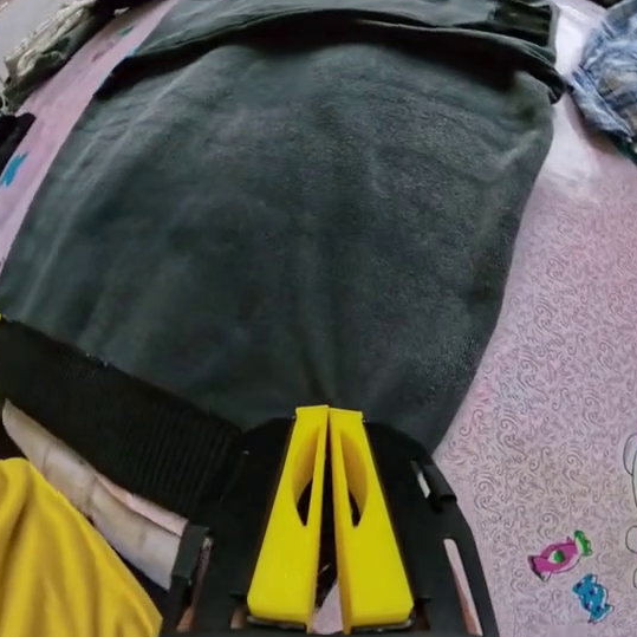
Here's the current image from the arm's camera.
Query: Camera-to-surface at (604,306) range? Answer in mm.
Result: 201 mm
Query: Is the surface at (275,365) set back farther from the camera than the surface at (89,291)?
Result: No
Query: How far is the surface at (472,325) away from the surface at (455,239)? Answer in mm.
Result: 66 mm
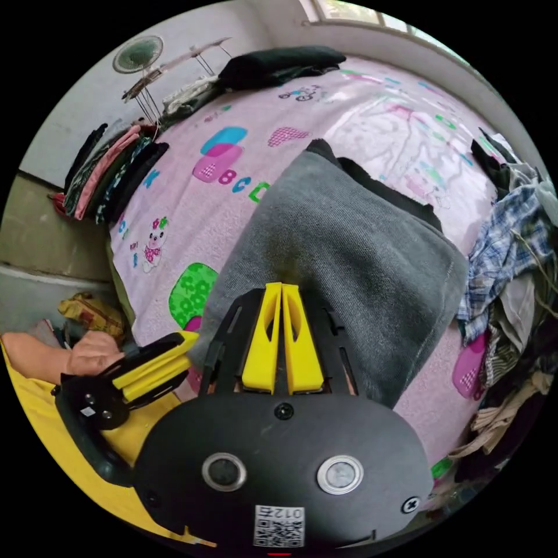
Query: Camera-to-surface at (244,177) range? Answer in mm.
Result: 318 mm
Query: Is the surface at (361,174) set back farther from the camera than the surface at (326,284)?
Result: Yes
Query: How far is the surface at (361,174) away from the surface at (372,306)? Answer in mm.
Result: 228 mm
